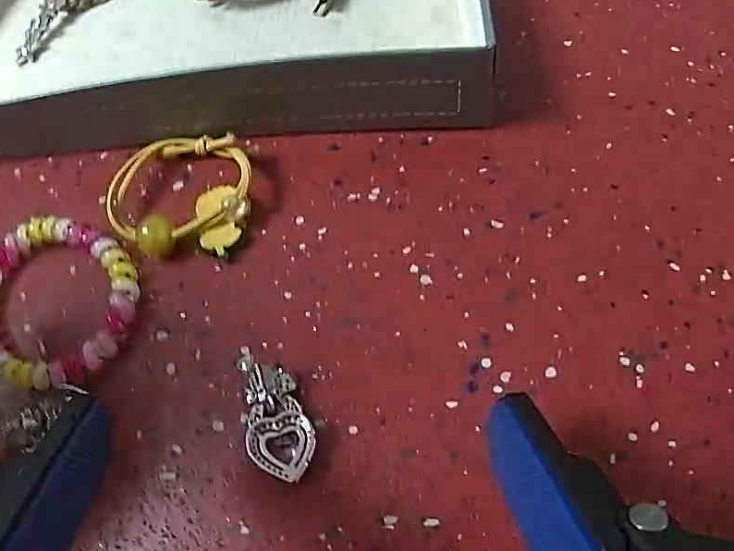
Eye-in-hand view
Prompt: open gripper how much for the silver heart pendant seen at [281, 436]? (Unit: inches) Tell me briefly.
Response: 0.7 in

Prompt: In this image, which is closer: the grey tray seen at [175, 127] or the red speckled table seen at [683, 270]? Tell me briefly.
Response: The red speckled table, I think.

